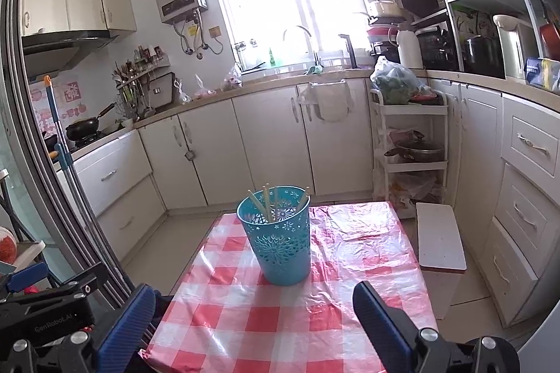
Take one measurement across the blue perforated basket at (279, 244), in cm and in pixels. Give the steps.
True size ≈ 17.1 cm
Opposite edges: (269, 198), (304, 278)
Size in pixels = √((304 − 269)² + (278 − 198)²) = 87 px
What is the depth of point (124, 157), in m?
1.34
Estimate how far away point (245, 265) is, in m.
0.54
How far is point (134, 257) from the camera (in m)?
1.47
